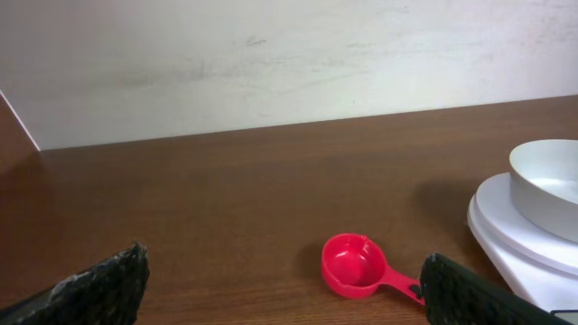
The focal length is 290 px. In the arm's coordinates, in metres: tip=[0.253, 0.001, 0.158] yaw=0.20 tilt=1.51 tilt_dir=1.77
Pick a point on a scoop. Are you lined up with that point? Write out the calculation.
Scoop: pixel (356, 269)
Going straight down, the gripper lands: below the picture
Gap right in the picture ≈ 0.048 m
Gap up in the picture ≈ 0.130 m
Picture right, in the arm's axes = (cos(yaw), sin(yaw)) = (cos(0.20), sin(0.20)) = (0.980, 0.199)
Picture up, in the arm's axes = (-sin(yaw), cos(yaw)) = (-0.199, 0.980)
Move = gap right × picture right + gap up × picture up = 0.048 × (0.980, 0.199) + 0.130 × (-0.199, 0.980) = (0.021, 0.137) m
Goal = tip + move = (0.253, 0.001) + (0.021, 0.137) = (0.274, 0.138) m
Distance to move = √(0.021² + 0.137²) = 0.139 m
Lined up (within 0.02 m)? 0.139 ≥ 0.02, so no
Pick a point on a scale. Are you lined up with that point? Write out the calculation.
Scale: pixel (533, 255)
Going straight down, the gripper lands: below the picture
Gap right in the picture ≈ 0.197 m
Gap up in the picture ≈ 0.110 m
Picture right, in the arm's axes = (cos(yaw), sin(yaw)) = (cos(0.20), sin(0.20)) = (0.980, 0.199)
Picture up, in the arm's axes = (-sin(yaw), cos(yaw)) = (-0.199, 0.980)
Move = gap right × picture right + gap up × picture up = 0.197 × (0.980, 0.199) + 0.110 × (-0.199, 0.980) = (0.171, 0.147) m
Goal = tip + move = (0.253, 0.001) + (0.171, 0.147) = (0.424, 0.148) m
Distance to move = √(0.171² + 0.147²) = 0.225 m
Lined up (within 0.02 m)? 0.225 ≥ 0.02, so no
